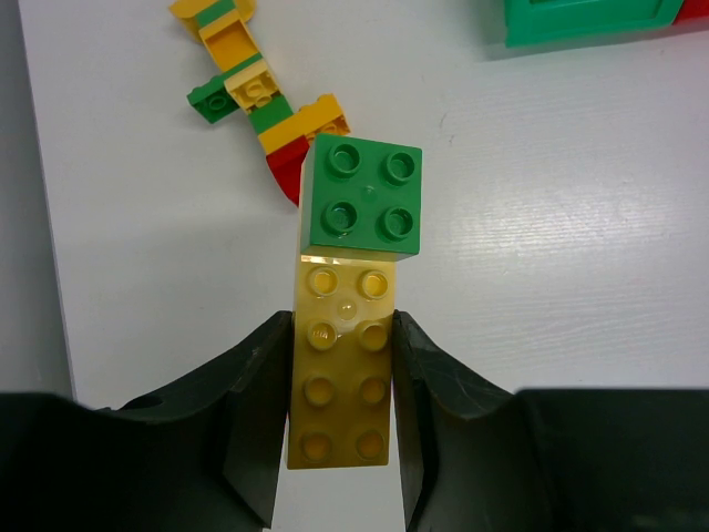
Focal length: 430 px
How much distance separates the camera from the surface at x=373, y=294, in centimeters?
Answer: 13.6
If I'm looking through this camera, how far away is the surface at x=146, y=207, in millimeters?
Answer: 374
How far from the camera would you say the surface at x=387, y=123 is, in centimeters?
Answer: 35.7
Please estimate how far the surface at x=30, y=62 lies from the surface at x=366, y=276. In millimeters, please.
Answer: 419
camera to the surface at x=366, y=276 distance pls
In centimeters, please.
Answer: 13.2
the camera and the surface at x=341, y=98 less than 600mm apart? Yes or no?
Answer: Yes
